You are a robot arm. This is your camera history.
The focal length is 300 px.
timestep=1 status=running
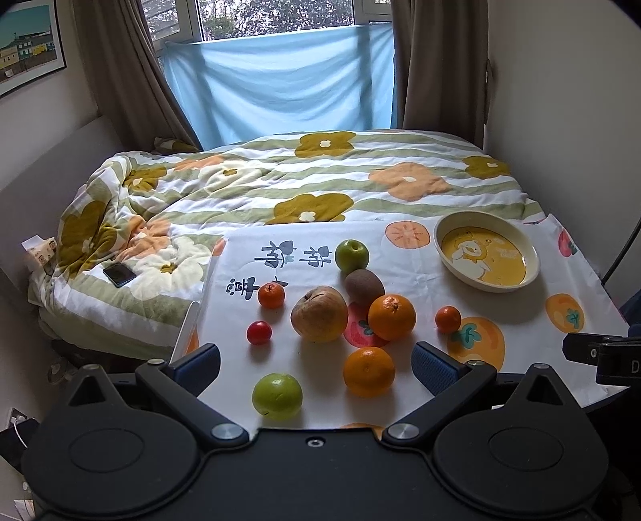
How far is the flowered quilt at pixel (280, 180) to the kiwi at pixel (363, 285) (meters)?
Roughly 0.818 m.
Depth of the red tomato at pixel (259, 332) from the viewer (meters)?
Roughly 0.383 m.
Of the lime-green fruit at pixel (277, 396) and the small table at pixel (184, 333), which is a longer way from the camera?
The small table.
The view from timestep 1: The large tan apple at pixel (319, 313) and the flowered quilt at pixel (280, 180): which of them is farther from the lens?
The flowered quilt.
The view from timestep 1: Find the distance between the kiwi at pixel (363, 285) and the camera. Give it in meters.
Roughly 0.410 m.
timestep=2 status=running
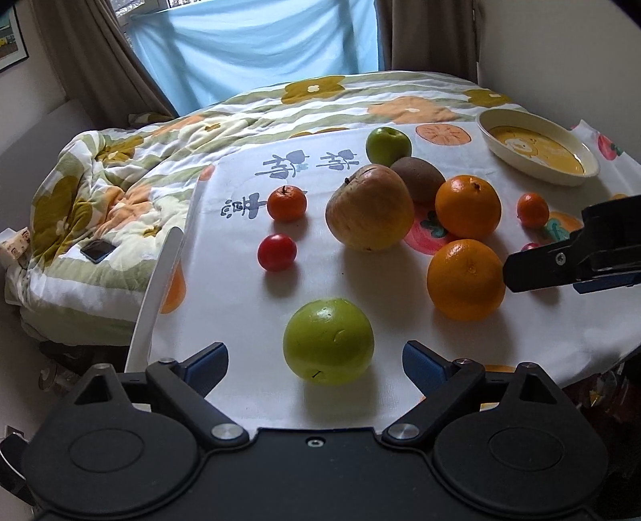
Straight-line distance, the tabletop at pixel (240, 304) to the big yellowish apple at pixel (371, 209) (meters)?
Roughly 0.129 m.
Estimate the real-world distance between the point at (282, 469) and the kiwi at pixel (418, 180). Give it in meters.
Roughly 0.274 m.
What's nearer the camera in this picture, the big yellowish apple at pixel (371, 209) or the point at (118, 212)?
The big yellowish apple at pixel (371, 209).
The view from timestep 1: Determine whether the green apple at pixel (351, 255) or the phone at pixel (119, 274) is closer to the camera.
The green apple.
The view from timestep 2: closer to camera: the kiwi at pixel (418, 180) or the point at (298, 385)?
The point at (298, 385).
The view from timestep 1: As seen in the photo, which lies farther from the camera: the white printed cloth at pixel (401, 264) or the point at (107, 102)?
The point at (107, 102).
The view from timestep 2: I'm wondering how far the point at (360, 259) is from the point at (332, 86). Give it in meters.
Roughly 1.115 m.
